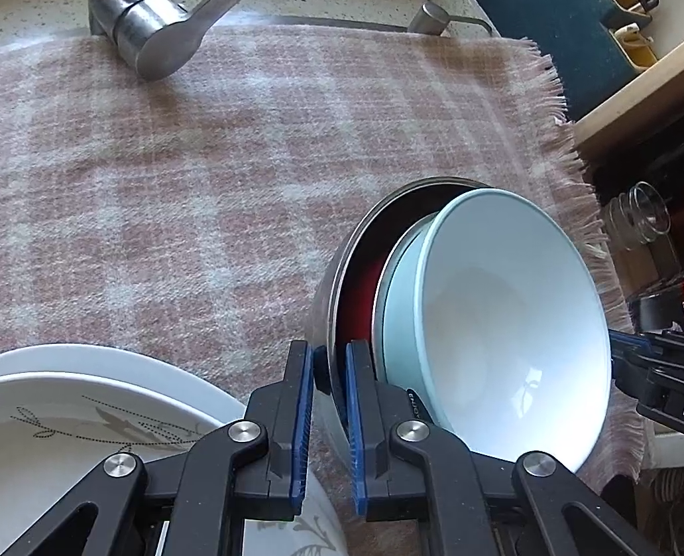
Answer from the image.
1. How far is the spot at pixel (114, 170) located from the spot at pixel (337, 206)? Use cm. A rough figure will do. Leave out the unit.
12
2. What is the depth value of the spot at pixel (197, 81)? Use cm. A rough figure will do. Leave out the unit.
21
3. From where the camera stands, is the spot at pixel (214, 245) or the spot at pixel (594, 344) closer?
spot at pixel (594, 344)
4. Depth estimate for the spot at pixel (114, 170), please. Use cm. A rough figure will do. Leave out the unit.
18
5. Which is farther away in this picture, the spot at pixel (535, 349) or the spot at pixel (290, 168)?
spot at pixel (290, 168)
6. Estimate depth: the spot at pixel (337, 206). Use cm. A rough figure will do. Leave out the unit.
22
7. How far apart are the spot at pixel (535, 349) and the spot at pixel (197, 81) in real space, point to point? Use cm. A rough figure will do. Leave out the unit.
23
